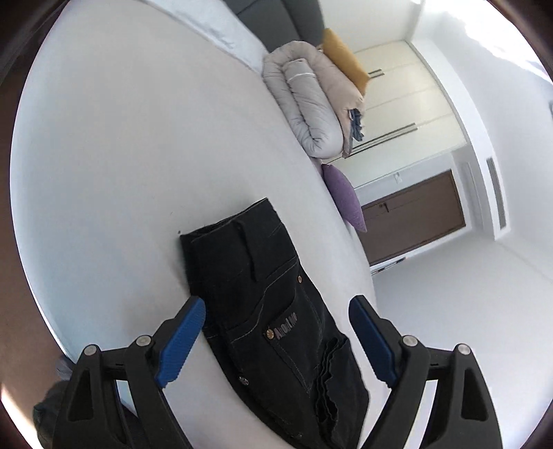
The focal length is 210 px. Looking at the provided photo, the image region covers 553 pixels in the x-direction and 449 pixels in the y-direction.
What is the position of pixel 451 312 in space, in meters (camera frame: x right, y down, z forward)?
(1.758, 0.744, 1.505)

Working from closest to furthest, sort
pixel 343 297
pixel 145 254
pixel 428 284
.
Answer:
pixel 145 254 → pixel 343 297 → pixel 428 284

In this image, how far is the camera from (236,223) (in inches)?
7.25

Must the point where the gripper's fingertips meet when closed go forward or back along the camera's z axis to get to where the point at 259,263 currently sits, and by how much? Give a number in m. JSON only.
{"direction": "forward", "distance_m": 0.067}

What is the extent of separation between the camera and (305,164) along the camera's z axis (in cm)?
79.2

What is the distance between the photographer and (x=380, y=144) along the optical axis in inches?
80.74

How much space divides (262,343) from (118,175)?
17.9cm

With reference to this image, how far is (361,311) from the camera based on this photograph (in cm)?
9.1

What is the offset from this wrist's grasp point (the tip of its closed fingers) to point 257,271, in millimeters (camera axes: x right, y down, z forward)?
(-17, -4, 63)

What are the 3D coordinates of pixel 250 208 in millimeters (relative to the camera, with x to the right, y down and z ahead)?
(-27, -30, 212)

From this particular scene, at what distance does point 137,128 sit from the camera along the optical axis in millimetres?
142

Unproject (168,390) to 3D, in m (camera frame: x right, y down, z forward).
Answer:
(-0.067, 0.093, 0.093)

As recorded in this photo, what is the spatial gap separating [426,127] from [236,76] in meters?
2.41

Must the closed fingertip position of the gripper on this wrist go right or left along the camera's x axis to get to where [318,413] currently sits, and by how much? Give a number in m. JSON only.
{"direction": "right", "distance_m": 0.051}

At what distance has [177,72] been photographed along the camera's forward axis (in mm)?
224

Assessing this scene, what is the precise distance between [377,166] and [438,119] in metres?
1.09

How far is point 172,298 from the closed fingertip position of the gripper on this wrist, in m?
0.07

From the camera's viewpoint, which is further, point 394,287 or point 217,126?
point 394,287

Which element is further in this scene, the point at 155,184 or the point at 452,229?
the point at 452,229

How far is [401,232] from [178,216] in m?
3.29

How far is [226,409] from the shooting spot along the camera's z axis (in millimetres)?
119

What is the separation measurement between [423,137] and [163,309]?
9.066ft

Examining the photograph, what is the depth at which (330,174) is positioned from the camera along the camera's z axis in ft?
3.54

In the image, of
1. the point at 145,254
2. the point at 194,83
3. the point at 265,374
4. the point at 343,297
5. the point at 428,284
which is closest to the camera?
the point at 145,254

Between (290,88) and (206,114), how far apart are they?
2.751 feet

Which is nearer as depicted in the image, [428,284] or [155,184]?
[155,184]

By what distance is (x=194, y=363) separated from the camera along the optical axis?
120 millimetres
